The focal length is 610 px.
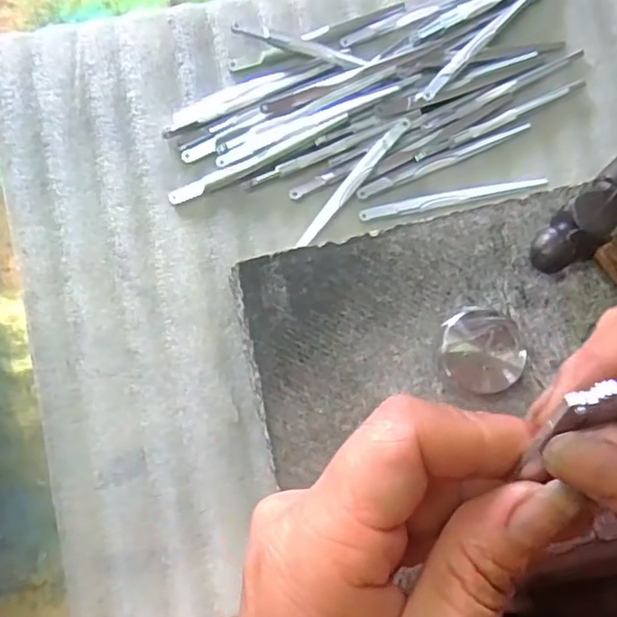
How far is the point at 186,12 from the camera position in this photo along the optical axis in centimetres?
34.2

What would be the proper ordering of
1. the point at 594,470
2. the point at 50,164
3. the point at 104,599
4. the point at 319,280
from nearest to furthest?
1. the point at 594,470
2. the point at 319,280
3. the point at 104,599
4. the point at 50,164

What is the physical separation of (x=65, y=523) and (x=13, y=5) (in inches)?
11.23

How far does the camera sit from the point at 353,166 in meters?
0.32

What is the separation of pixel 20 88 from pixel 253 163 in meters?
0.14

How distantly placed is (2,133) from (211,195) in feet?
0.39

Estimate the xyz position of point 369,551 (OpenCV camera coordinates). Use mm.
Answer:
(13, 53, 133)

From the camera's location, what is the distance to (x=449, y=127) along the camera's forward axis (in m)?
0.33

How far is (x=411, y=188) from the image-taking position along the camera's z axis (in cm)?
32.7

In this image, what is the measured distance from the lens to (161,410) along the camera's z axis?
311 millimetres

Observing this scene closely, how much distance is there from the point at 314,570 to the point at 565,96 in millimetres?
305

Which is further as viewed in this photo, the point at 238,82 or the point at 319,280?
the point at 238,82

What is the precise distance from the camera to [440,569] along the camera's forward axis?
144mm

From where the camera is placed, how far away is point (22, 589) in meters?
0.30

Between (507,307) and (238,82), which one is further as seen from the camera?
(238,82)

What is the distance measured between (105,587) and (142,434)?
7.5cm

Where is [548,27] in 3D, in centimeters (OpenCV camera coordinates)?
(13.6, -15.9, 34.4)

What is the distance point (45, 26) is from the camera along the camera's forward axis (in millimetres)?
341

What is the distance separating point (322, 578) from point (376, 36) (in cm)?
29.7

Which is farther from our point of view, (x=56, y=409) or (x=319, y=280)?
(x=56, y=409)

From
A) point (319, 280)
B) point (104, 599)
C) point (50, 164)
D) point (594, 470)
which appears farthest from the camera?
point (50, 164)

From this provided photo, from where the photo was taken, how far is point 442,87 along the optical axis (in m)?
0.32

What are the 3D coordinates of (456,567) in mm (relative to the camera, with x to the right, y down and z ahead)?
(35, 61, 143)
